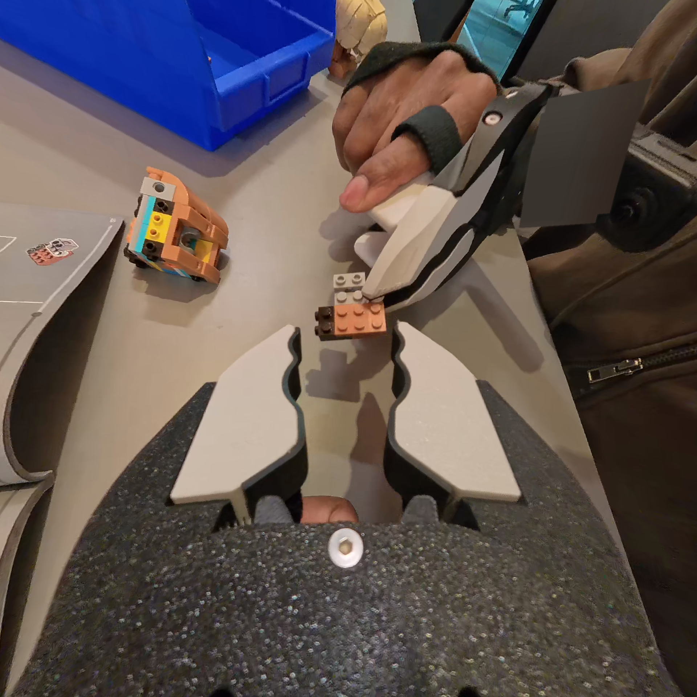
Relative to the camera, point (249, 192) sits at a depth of 24 centimeters.
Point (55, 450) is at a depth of 13 centimeters.
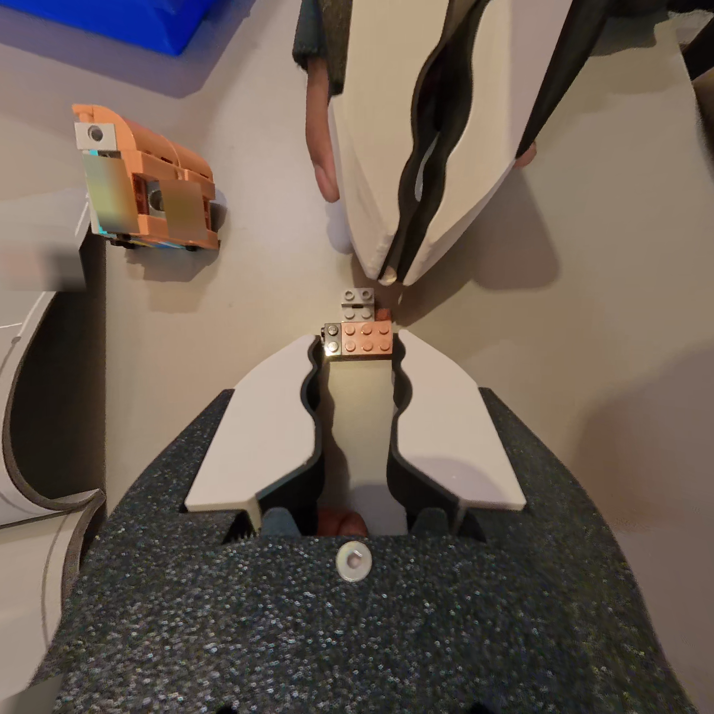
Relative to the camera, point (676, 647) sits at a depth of 12 centimeters.
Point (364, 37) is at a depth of 8 centimeters.
